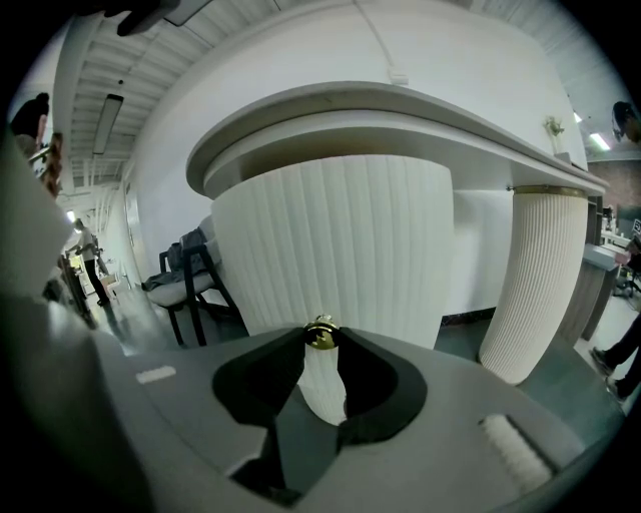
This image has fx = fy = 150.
Q: Which is closer to where the photo was taken from, pixel x=333, y=185 or pixel x=313, y=315? Answer in a sentence.
A: For pixel x=333, y=185 versus pixel x=313, y=315, closer to the camera is pixel x=333, y=185.
Q: What depth would a depth sensor at the camera report for the small brass drawer knob at x=322, y=333? (in m) Answer in a sentence.
A: In this image, the depth of the small brass drawer knob at x=322, y=333 is roughly 0.097 metres.
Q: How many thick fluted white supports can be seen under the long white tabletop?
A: Two
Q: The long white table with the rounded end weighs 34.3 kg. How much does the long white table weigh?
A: 34.3 kg
Q: For my depth test, please say which of pixel x=207, y=268 and pixel x=307, y=320 is the farther object. Answer in a sentence.
A: Of the pair pixel x=207, y=268 and pixel x=307, y=320, the one farther out is pixel x=207, y=268.
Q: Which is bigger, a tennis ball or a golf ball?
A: A tennis ball
Q: Which one's further back, pixel x=210, y=342 or pixel x=322, y=222? Answer in a sentence.
A: Comparing how far pixel x=210, y=342 and pixel x=322, y=222 are from the camera, the farther is pixel x=210, y=342.
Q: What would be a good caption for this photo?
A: A gripper reaches toward a small brass-coloured piece in front of a white table with fluted supports.
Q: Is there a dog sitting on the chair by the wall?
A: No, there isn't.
